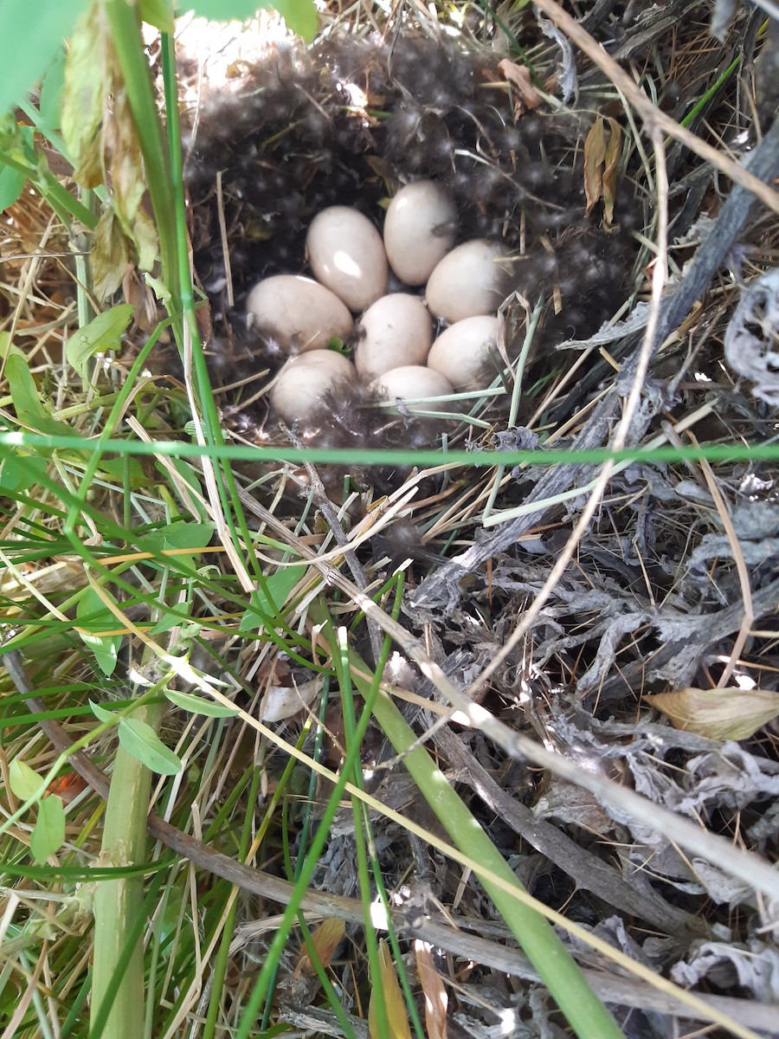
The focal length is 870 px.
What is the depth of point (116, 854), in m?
0.320
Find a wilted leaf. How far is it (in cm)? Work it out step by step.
Location: (611, 171)
Edge pixels: (607, 227), (614, 119)
Size in pixels = √((614 - 607)² + (227 - 119)²) = 108 px
Actual size ≈ 4.8 cm
Distance from the camera = focal length · actual size / size in pixels = 870 · 4.8 / 108 = 38.7 cm
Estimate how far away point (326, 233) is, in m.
0.466
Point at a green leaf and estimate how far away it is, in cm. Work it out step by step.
Location: (94, 623)
Edge pixels: (85, 588), (112, 674)
Size in pixels = √((112 - 85)² + (674 - 588)²) = 90 px
Actual size ≈ 3.4 cm
Distance from the camera = focal length · actual size / size in pixels = 870 · 3.4 / 90 = 32.9 cm
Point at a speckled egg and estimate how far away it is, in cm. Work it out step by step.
Location: (419, 229)
Edge pixels: (408, 284), (429, 181)
Size in pixels = √((429 - 408)² + (284 - 181)²) = 105 px
Actual size ≈ 5.5 cm
Distance from the camera = focal length · actual size / size in pixels = 870 · 5.5 / 105 = 45.6 cm
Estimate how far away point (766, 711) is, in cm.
28.9
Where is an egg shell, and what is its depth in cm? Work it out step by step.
Location: (298, 312)
Edge pixels: (247, 296), (351, 329)
Size in pixels = √((351 - 247)² + (329 - 296)²) = 109 px
Actual size ≈ 5.7 cm
Distance from the camera = focal length · actual size / size in pixels = 870 · 5.7 / 109 = 45.5 cm
